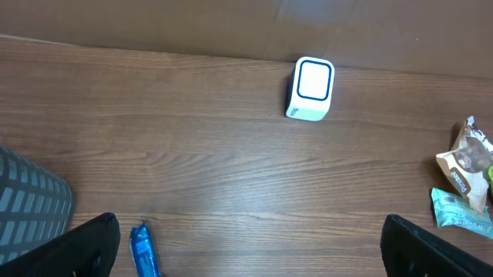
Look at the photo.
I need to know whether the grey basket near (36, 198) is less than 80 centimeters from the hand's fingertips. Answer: yes
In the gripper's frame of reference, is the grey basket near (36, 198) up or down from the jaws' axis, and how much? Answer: 14.6 centimeters down
